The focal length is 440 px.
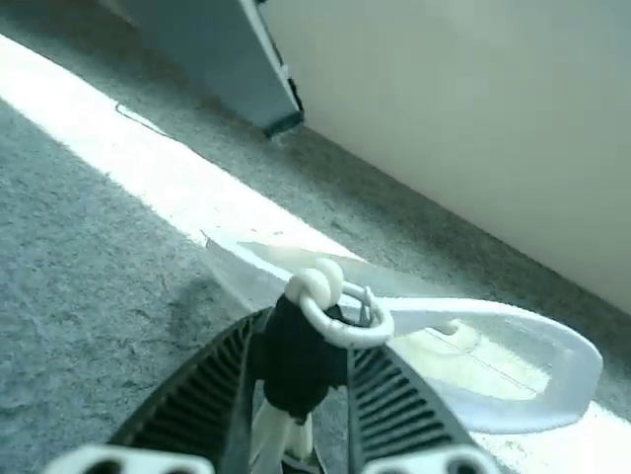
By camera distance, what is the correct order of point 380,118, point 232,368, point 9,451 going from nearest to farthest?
1. point 232,368
2. point 9,451
3. point 380,118

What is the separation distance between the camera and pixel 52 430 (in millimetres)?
215

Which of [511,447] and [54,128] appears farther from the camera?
[54,128]

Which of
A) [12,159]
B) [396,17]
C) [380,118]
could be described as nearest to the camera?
[12,159]

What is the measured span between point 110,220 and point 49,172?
66mm

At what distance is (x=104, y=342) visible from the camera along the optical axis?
255mm

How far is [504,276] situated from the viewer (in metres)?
0.437

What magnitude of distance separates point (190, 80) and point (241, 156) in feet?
0.469

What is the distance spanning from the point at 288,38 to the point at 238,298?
1.058ft

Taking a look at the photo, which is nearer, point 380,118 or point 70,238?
point 70,238

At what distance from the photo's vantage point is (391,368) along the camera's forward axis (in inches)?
4.05

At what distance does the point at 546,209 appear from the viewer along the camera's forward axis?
44.7 cm

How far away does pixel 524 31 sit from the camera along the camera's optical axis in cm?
38.0

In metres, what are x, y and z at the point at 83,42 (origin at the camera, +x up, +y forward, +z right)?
(0.212, 0.487, -0.267)

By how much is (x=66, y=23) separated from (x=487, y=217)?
20.51 inches

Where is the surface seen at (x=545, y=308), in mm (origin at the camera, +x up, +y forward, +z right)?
(-67, 420, 206)

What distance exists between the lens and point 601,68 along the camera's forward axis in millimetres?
368

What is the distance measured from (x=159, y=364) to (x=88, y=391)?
0.122 feet

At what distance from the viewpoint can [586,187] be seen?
42.0cm

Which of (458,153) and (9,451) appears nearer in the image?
(9,451)

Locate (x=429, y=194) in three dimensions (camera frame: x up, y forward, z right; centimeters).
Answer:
(4.8, 49.5, 11.4)

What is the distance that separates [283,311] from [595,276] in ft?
1.450

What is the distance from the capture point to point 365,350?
0.364 feet
